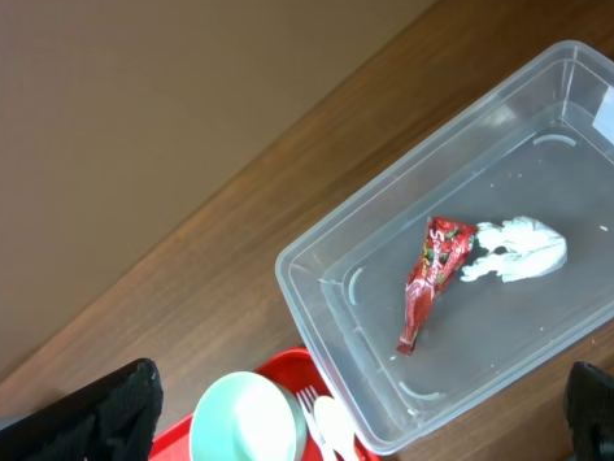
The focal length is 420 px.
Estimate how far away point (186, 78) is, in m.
0.411
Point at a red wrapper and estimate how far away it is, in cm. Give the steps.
Pixel: (448, 242)
Edges: (407, 353), (454, 221)
Size in the image = sqrt((454 - 407)^2 + (353 - 221)^2) = 140 px
Physical size: about 13.2 cm
Depth = focal length * physical size / size in the image = 420 * 13.2 / 140 = 39.6 cm
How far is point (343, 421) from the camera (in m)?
0.399
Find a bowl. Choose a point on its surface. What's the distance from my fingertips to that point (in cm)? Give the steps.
Where the fingertips would meet: at (361, 381), depth: about 9.5 cm
Bowl: at (249, 422), depth: about 43.2 cm
Ahead = object depth - fingertip depth = 43.2 - 9.5 = 33.7 cm
Right of the fingertips: about -11.6 cm
Down from the fingertips: about 16.8 cm
Straight-line distance = sqrt(ahead^2 + right^2 + down^2) = sqrt(33.7^2 + (-11.6)^2 + 16.8^2) = 39.4 cm
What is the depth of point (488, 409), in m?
0.373
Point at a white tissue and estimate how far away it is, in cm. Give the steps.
Pixel: (535, 257)
Edges: (483, 249), (566, 249)
Size in the image = 566 - 483 = 83 px
Physical size: about 7.1 cm
Depth = focal length * physical size / size in the image = 420 * 7.1 / 83 = 35.9 cm
